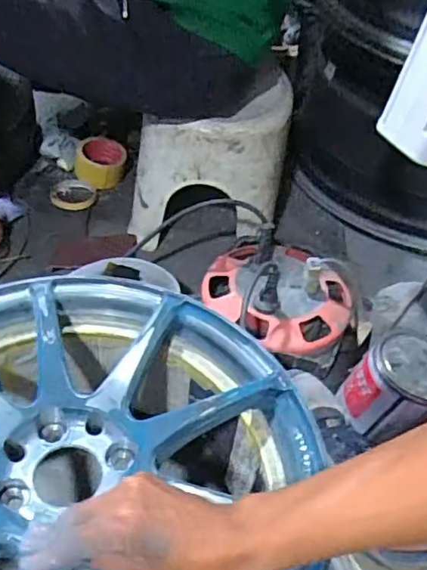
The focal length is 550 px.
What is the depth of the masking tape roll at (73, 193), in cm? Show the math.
Edges: (49, 195), (97, 195)
Real size ≈ 8.5 cm
Size in the image = 97 − 49 = 48 px
Depth = focal length × real size ÷ size in the image = 550 × 8.5 ÷ 48 = 97.4 cm
